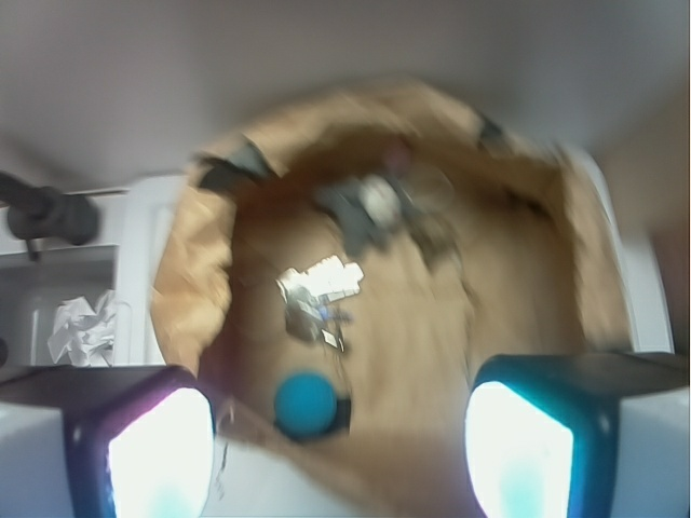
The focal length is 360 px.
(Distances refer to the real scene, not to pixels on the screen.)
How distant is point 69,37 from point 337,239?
0.672 ft

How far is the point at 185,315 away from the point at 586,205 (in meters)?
0.210

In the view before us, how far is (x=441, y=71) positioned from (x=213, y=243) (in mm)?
162

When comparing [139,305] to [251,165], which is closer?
[251,165]

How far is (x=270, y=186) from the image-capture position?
268 mm

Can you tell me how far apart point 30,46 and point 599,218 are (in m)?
0.310

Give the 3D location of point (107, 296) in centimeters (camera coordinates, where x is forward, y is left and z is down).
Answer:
(29.8, 18.9, 2.7)

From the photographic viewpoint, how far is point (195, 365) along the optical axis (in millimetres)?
141

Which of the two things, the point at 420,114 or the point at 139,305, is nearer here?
the point at 420,114

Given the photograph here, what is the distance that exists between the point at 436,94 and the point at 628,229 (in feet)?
0.708

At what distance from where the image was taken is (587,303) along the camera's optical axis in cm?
16.7

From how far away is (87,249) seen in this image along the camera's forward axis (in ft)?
0.977

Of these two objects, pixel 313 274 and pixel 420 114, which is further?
pixel 313 274

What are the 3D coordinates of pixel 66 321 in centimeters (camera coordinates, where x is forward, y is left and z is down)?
(29.0, 22.3, 4.8)

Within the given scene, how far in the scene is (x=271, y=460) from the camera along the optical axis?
247 mm

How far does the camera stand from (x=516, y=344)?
0.869 feet

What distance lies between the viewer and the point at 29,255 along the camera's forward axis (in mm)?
298

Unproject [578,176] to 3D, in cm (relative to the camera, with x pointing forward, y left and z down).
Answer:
(19.2, -14.0, -5.0)

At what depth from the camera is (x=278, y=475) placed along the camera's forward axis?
0.801 feet

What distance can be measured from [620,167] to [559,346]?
15.7 centimetres

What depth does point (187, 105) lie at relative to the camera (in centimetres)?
22.0
